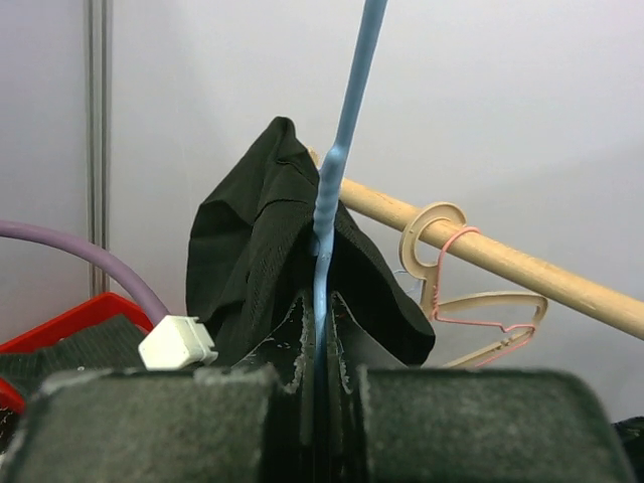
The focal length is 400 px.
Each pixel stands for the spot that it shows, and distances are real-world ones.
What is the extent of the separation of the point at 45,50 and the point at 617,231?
2.998ft

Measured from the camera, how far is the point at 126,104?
2.414 feet

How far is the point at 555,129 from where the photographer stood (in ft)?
1.719

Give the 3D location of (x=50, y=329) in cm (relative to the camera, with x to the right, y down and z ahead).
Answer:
(-54.6, 16.6, 77.3)

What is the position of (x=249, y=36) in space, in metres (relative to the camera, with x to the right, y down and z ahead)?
(-0.121, -0.329, 0.616)

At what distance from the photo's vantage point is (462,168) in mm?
584

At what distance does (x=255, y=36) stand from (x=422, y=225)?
0.444 m

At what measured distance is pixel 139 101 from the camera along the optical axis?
0.723 metres

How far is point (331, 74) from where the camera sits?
23.49 inches

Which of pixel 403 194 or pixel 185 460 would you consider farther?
pixel 403 194

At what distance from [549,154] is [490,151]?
77 millimetres

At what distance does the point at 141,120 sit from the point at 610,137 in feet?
2.493

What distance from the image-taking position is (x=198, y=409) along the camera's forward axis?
0.105 ft

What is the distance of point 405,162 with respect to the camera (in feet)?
1.994

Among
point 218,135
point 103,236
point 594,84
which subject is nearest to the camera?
point 594,84

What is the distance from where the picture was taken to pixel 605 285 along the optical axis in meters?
0.577

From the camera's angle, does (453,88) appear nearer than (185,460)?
No

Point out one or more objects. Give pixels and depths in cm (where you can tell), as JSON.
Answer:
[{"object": "wooden rail", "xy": [523, 266], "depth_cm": 33.2}, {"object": "blue hanger", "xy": [346, 121]}]
